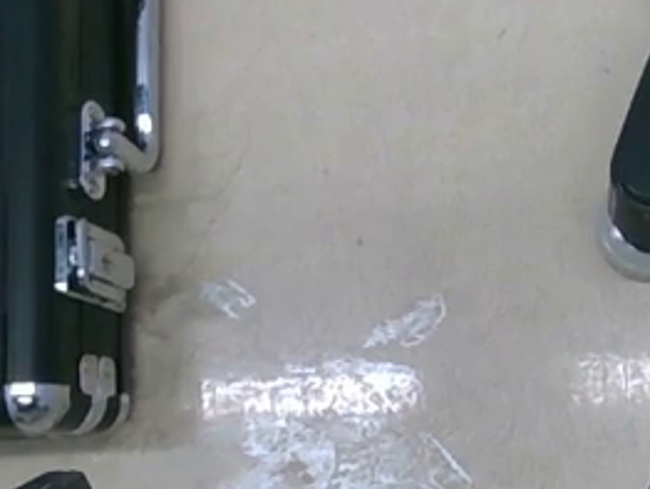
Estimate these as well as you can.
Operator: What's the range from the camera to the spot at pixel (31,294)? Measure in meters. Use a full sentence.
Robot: The estimated depth of the spot at pixel (31,294) from the camera is 0.334 meters.
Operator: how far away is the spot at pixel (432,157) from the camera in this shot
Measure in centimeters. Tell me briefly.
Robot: The depth of the spot at pixel (432,157) is 36.2 centimeters.
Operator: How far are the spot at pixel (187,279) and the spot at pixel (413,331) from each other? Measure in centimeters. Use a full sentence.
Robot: Taking depth into account, the spot at pixel (187,279) and the spot at pixel (413,331) are 9.4 centimeters apart.
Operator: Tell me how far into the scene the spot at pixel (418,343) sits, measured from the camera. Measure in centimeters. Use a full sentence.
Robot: The spot at pixel (418,343) is at a depth of 34.7 centimeters.
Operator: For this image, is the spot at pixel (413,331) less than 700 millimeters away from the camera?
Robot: yes
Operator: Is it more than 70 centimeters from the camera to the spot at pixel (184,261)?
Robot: no
